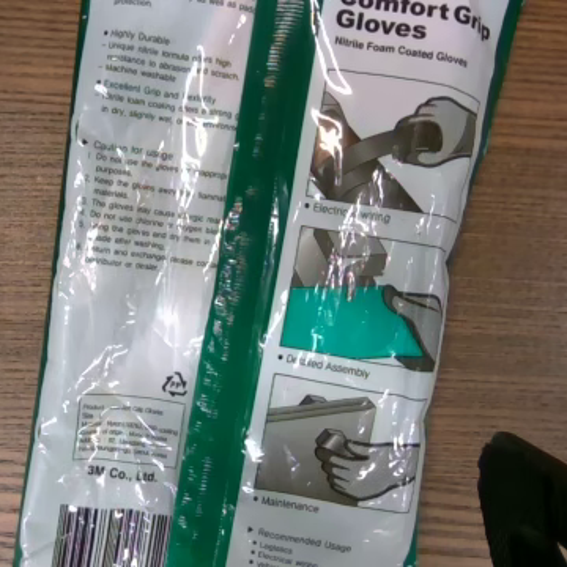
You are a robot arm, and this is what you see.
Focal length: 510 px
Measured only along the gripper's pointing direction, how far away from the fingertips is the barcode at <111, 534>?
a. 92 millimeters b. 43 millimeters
b. 43 millimeters
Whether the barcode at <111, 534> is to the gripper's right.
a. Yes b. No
b. No
